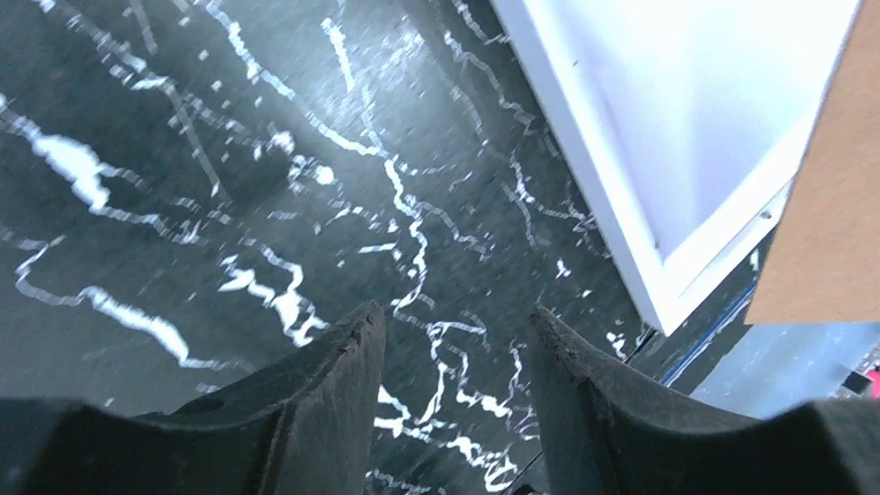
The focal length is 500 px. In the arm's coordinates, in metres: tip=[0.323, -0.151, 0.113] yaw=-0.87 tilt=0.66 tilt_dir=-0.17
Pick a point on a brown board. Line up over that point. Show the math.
Brown board: pixel (863, 264)
Going straight down, the gripper lands at: (347, 208)
Gap right in the picture: about 0.182 m
Gap up in the picture: about -0.016 m
Picture right, in the arm's axes = (cos(yaw), sin(yaw)) = (cos(-0.87), sin(-0.87)) = (0.645, -0.764)
Picture up, in the arm's axes = (-sin(yaw), cos(yaw)) = (0.764, 0.645)
Move = gap right * picture right + gap up * picture up = 0.182 * (0.645, -0.764) + (-0.016) * (0.764, 0.645) = (0.105, -0.149) m
New position = tip + move = (0.323, -0.151) + (0.105, -0.149) = (0.428, -0.300) m
Length of the move = sqrt(0.105^2 + (-0.149)^2) = 0.182 m
Lined up before the move (within 0.02 m)? 0.182 >= 0.02, so no
